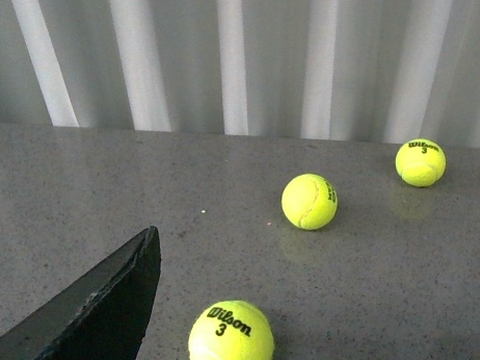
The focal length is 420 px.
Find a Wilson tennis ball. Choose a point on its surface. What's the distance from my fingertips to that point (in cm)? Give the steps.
Where the fingertips would meet: pixel (324, 245), depth ≈ 10.2 cm
Wilson tennis ball: pixel (421, 157), depth ≈ 57.4 cm
Ahead = object depth - fingertip depth = 57.4 - 10.2 = 47.2 cm
Right of the fingertips ≈ 17.5 cm
Down from the fingertips ≈ -2.2 cm
Straight-line distance = √(ahead² + right² + down²) = √(47.2² + 17.5² + (-2.2)²) = 50.4 cm
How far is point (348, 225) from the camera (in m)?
0.523
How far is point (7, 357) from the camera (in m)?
0.061
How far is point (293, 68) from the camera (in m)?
0.663
